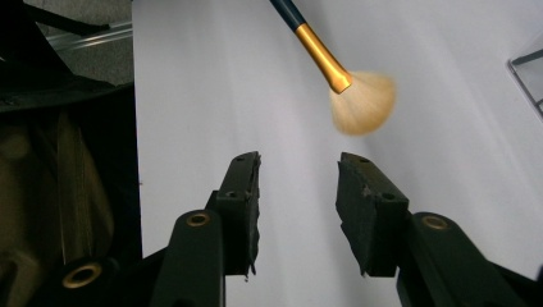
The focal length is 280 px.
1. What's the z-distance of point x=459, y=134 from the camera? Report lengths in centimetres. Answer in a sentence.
Point x=459, y=134 is at a depth of 20.4 cm.
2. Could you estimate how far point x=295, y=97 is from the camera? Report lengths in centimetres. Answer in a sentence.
The estimated depth of point x=295, y=97 from the camera is 23.0 cm.
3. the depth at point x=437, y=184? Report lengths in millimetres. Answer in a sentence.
In this image, the depth of point x=437, y=184 is roughly 194 mm.
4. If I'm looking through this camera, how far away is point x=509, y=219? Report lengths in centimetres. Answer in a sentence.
The estimated depth of point x=509, y=219 from the camera is 18.2 cm.
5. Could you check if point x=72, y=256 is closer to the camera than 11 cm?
no
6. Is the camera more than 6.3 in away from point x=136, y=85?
yes
